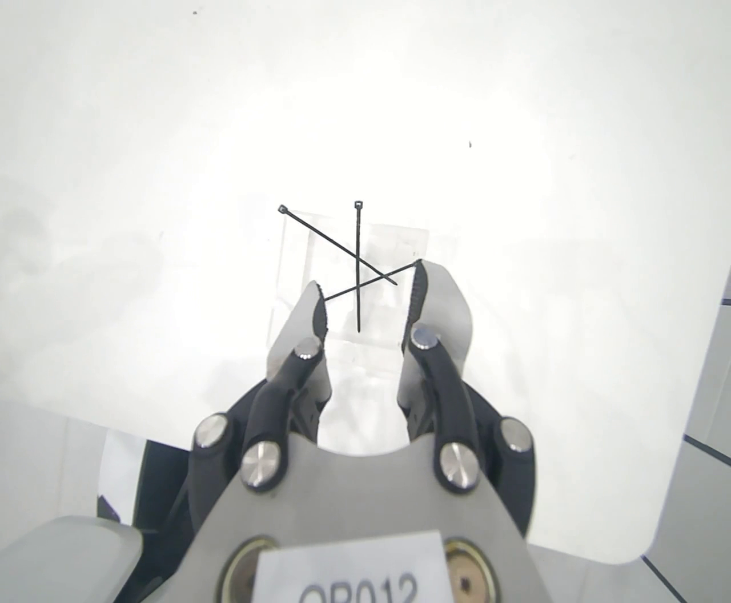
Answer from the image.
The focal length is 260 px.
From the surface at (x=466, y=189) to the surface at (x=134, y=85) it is 11.4 in.
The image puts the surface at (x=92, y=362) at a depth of 9.0 in.
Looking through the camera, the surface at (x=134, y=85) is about 8.4 in away.
